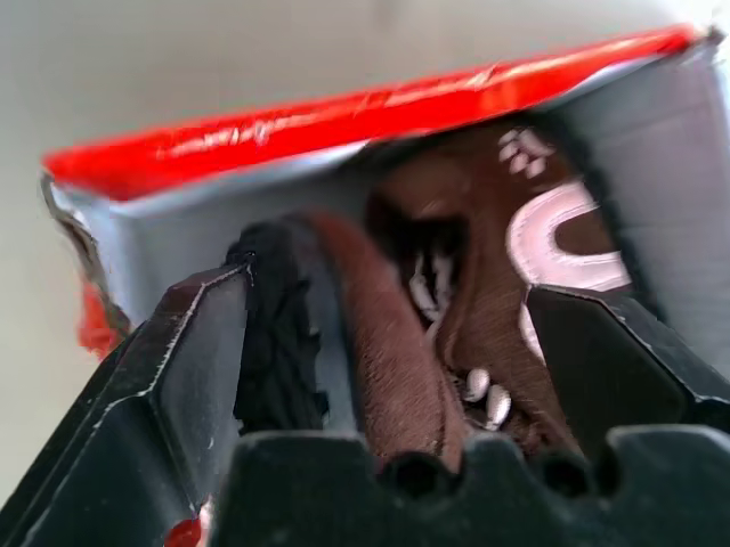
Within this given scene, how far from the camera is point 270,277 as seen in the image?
0.114m

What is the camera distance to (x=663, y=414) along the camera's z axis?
63mm

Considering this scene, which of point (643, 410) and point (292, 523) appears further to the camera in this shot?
point (643, 410)

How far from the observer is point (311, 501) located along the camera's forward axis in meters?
0.047

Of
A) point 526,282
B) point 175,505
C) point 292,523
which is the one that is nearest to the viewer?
point 292,523

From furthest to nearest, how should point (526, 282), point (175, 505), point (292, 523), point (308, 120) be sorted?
point (526, 282), point (308, 120), point (175, 505), point (292, 523)

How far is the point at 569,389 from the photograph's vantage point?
0.285ft

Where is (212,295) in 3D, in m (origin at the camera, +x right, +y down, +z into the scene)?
(-0.026, 0.004, 0.081)

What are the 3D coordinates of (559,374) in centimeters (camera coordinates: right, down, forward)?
(4.1, 2.1, 9.2)

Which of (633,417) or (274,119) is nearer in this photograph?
(633,417)

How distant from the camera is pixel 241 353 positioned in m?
0.103

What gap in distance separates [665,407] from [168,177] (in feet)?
0.313

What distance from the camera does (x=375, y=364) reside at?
11.3cm

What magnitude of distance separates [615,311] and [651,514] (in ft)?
0.117

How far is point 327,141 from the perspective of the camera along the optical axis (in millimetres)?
107

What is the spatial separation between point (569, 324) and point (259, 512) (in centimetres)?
6.8

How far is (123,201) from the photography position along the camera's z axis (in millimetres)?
100

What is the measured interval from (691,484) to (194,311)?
69 millimetres

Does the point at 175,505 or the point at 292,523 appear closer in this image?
the point at 292,523

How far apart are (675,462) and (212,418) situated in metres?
0.066

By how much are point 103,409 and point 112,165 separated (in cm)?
5.0

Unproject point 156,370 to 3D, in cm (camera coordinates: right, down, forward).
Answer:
(-2.7, 1.3, 6.0)

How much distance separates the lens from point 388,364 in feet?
0.384
